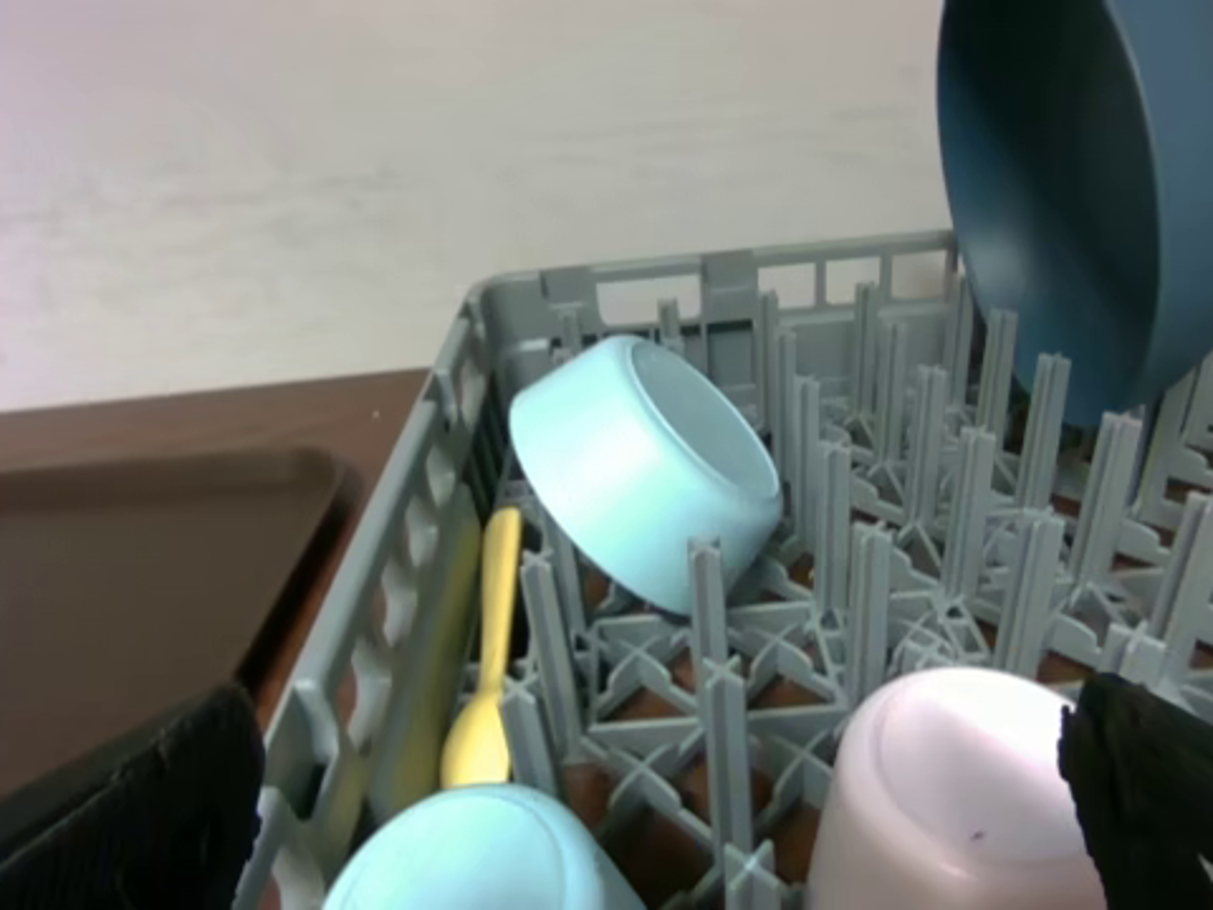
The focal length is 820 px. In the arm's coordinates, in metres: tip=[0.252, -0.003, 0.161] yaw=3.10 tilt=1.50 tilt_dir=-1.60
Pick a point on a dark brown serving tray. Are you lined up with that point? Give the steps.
Dark brown serving tray: at (66, 592)
Going straight down, the gripper lands: below the picture
Offset right in the picture: about -0.320 m
Offset up in the picture: about 0.259 m
Picture right, in the arm's axes = (cos(yaw), sin(yaw)) = (cos(3.10), sin(3.10)) = (-0.999, 0.042)
Picture up, in the arm's axes = (-sin(yaw), cos(yaw)) = (-0.042, -0.999)
Move = offset right * picture right + offset up * picture up = -0.320 * (-0.999, 0.042) + 0.259 * (-0.042, -0.999) = (0.309, -0.272) m
New position = tip + move = (0.252, -0.003) + (0.309, -0.272) = (0.561, -0.275) m
Length of the move = sqrt(0.309^2 + (-0.272)^2) = 0.412 m
Lined up (within 0.02 m)? 0.412 >= 0.02, so no
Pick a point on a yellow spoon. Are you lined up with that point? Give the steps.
Yellow spoon: at (478, 744)
Going straight down, the gripper lands: below the picture
Offset right in the picture: about -0.076 m
Offset up in the picture: about 0.130 m
Picture right, in the arm's axes = (cos(yaw), sin(yaw)) = (cos(3.10), sin(3.10)) = (-0.999, 0.042)
Picture up, in the arm's axes = (-sin(yaw), cos(yaw)) = (-0.042, -0.999)
Move = offset right * picture right + offset up * picture up = -0.076 * (-0.999, 0.042) + 0.130 * (-0.042, -0.999) = (0.070, -0.133) m
New position = tip + move = (0.252, -0.003) + (0.070, -0.133) = (0.322, -0.136) m
Length of the move = sqrt(0.070^2 + (-0.133)^2) = 0.150 m
Lined up (within 0.02 m)? 0.150 >= 0.02, so no
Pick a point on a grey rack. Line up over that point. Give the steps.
Grey rack: at (1206, 547)
Going straight down, the gripper lands: below the picture
Offset right in the picture: about 0.164 m
Offset up in the picture: about 0.145 m
Picture right, in the arm's axes = (cos(yaw), sin(yaw)) = (cos(3.10), sin(3.10)) = (-0.999, 0.042)
Picture up, in the arm's axes = (-sin(yaw), cos(yaw)) = (-0.042, -0.999)
Move = offset right * picture right + offset up * picture up = 0.164 * (-0.999, 0.042) + 0.145 * (-0.042, -0.999) = (-0.170, -0.138) m
New position = tip + move = (0.252, -0.003) + (-0.170, -0.138) = (0.082, -0.141) m
Length of the move = sqrt((-0.170)^2 + (-0.138)^2) = 0.219 m
Lined up before moving (within 0.02 m)? 0.219 >= 0.02, so no
